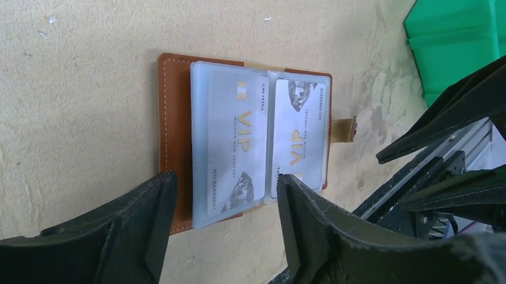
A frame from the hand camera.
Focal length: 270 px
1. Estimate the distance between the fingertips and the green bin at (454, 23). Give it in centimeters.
30.0
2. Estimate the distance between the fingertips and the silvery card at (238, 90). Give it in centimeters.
5.4
